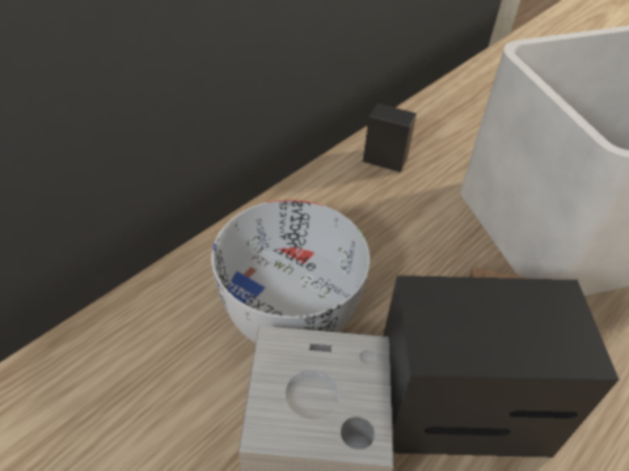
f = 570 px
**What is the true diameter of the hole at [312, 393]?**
0.029 m

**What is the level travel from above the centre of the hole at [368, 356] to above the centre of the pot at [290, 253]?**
0.093 m

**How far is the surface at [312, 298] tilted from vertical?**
90 deg

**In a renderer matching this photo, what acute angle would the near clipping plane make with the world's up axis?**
46 deg

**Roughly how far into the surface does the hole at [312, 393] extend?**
0.006 m

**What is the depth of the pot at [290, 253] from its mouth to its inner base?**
0.045 m

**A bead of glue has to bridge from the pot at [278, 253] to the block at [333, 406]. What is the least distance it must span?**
0.010 m

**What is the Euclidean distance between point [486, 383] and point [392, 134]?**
0.268 m

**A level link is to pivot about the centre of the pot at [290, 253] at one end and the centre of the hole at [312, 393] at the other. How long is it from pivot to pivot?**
0.106 m

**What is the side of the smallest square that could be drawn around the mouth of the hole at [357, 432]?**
0.018 m

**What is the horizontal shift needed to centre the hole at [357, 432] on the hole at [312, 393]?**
0.031 m

